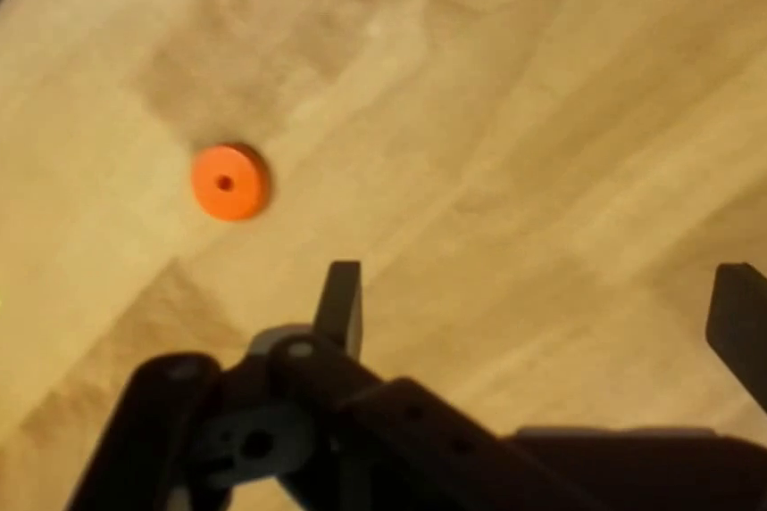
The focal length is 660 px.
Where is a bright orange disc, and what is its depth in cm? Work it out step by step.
Position in the image: (229, 169)
Endpoints: (192, 182), (269, 182)
Apparent size = 269 - 192 = 77 px
Actual size: about 3.8 cm
Distance from the camera = focal length * actual size / apparent size = 660 * 3.8 / 77 = 32.6 cm
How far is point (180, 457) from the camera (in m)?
0.089
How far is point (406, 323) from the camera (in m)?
0.319
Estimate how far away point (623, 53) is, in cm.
27.2
